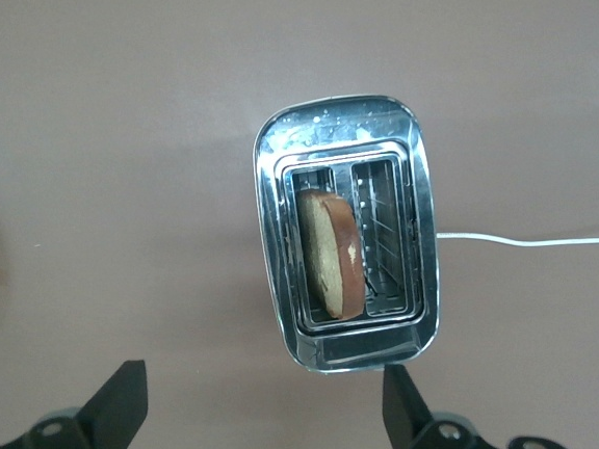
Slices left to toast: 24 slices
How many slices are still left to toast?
There are 24 slices left to toast.
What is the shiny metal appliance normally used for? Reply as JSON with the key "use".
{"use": "toasting bread"}
How far into the scene is pixel (155, 351), counting from the camera?
About 56.2 centimetres
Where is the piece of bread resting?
In the toaster's left slot
Check which of pixel (436, 19) and the bread at (329, 254) is farther from the camera.
Pixel (436, 19)
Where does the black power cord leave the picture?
The cord is white; it leaves at the right edge.
Pixel (395, 181) vs pixel (323, 88): is the first one nearer the camera? Answer yes or no.
Yes
